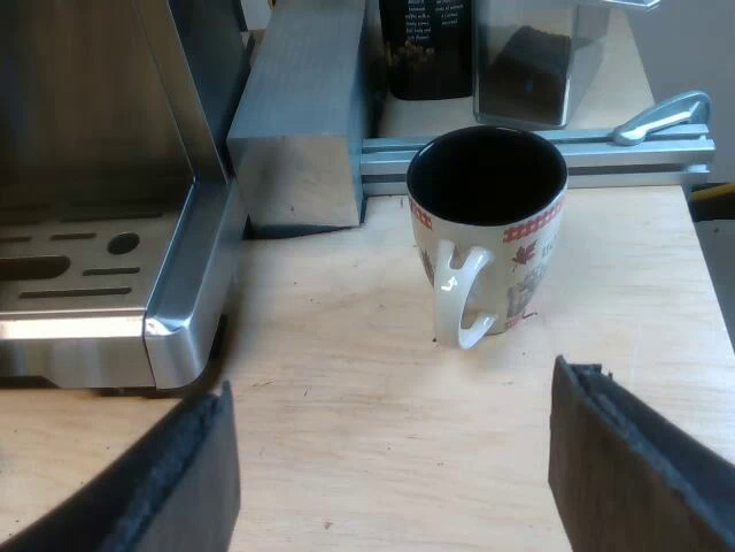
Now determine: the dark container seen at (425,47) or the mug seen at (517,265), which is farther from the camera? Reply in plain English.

Of the two, the dark container seen at (425,47) and the mug seen at (517,265), the farther is the dark container.

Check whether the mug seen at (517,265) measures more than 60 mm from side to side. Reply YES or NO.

YES

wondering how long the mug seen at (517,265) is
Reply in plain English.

The true length of the mug seen at (517,265), not its pixel size, is 11 cm.

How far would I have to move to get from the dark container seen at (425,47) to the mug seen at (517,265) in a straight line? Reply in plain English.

The real-world distance between the dark container seen at (425,47) and the mug seen at (517,265) is approximately 27 cm.

